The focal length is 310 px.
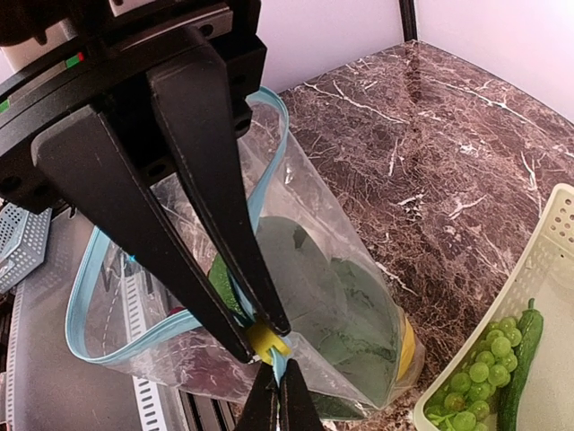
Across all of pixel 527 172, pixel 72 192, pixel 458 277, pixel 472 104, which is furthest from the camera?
pixel 472 104

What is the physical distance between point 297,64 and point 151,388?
0.695 m

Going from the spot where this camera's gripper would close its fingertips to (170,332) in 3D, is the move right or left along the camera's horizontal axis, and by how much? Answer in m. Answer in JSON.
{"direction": "left", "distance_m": 0.043}

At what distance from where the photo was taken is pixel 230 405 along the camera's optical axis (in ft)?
0.966

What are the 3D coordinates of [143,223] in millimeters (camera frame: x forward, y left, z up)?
(66, 31, -2)

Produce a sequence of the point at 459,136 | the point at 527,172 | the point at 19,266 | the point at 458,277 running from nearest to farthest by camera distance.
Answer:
the point at 458,277
the point at 527,172
the point at 459,136
the point at 19,266

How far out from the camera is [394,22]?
681mm

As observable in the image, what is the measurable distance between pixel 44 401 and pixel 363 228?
0.585m

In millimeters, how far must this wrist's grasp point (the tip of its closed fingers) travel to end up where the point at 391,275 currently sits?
276

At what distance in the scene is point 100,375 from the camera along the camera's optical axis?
0.356m

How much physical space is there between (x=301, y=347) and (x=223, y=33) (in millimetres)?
108

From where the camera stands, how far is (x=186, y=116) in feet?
0.221

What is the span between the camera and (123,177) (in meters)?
0.063

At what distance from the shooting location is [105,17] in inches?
2.41

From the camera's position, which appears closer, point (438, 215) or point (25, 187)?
point (25, 187)

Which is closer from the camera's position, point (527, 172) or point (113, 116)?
point (113, 116)

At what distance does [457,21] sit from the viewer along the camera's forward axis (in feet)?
1.758

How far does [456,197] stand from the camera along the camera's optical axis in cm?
36.8

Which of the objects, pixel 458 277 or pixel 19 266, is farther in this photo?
pixel 19 266

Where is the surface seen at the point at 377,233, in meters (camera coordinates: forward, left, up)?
(0.376, -0.125, -0.022)

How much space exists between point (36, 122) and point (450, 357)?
35.0 cm

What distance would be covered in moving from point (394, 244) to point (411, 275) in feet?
0.153

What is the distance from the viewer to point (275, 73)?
0.655 meters

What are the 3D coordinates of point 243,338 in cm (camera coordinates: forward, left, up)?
(8.0, 1.0, -3.4)

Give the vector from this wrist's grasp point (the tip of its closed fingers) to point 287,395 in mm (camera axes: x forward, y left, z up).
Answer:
(-23, -2, 6)

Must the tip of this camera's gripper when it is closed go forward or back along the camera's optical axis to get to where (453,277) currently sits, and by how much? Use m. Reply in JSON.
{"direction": "forward", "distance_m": 0.214}

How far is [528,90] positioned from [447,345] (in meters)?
0.560
